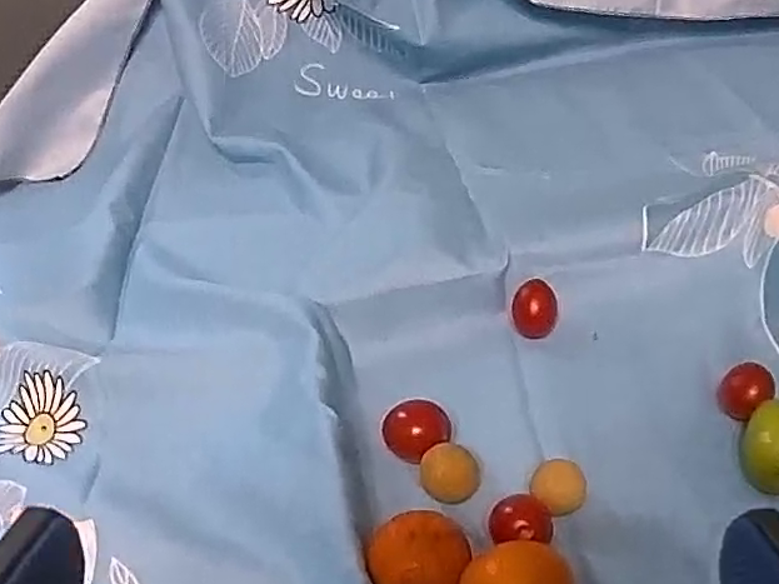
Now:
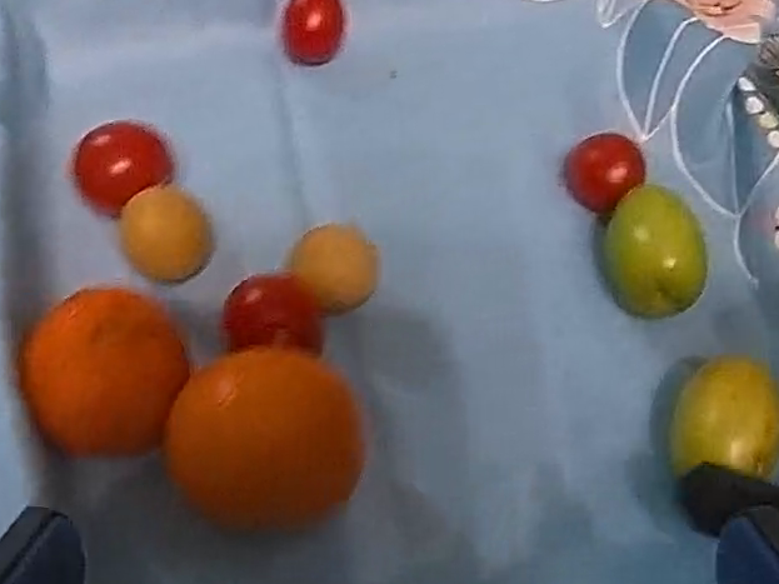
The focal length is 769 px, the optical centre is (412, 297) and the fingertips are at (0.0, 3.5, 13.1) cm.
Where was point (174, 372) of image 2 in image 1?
[461, 557]
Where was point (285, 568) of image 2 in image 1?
out of view
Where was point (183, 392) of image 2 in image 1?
[467, 569]
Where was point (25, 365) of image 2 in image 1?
[368, 558]
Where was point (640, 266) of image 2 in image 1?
[765, 460]
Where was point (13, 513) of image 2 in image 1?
out of view
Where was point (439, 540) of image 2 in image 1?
out of view
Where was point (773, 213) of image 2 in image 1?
out of view
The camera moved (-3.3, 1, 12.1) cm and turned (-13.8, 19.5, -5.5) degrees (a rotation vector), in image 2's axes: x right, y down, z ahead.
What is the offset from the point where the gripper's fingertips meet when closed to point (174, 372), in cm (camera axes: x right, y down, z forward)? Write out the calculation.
Same point in image 1: (461, 557)
Lens distortion: too large to triangulate
Depth by eye ≈ 17.2 cm
Right of the camera ≈ -5.5 cm
Down from the camera ≈ 1.7 cm
From the fingertips = (right, down, depth) - fingertips = (-5.5, 1.7, 17.2) - (0.0, 3.5, 13.1) = (-5.5, -1.8, 4.1) cm
Between the fingers? no
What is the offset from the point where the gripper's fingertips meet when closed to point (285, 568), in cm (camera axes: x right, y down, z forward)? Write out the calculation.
Same point in image 1: out of view, so can't triangulate
Depth by eye ≈ 17.8 cm
Right of the camera ≈ -3.1 cm
Down from the camera ≈ 6.6 cm
From the fingertips = (right, down, depth) - fingertips = (-3.1, 6.6, 17.8) - (0.0, 3.5, 13.1) = (-3.1, 3.1, 4.7) cm
Between the fingers? no
